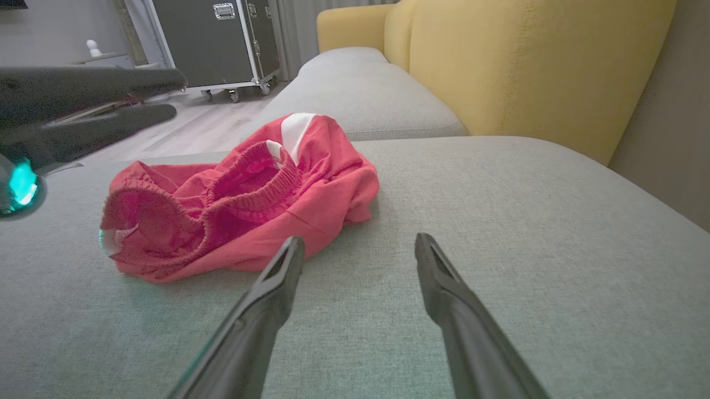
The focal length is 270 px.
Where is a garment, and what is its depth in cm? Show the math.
Pixel: (233, 205)
Edge pixels: (103, 246), (371, 163)
Span in the image = √((371 - 103)² + (246 - 163)²) = 281 px
Physical span ≈ 21.2 cm
Depth = focal length × physical span / span in the image = 270 × 21.2 / 281 = 20.4 cm
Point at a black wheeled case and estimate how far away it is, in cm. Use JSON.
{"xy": [222, 41], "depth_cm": 222.8}
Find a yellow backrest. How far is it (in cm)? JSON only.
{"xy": [527, 61], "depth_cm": 50.4}
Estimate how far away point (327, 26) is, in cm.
243.6
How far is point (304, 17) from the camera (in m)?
3.071
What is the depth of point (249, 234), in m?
0.187
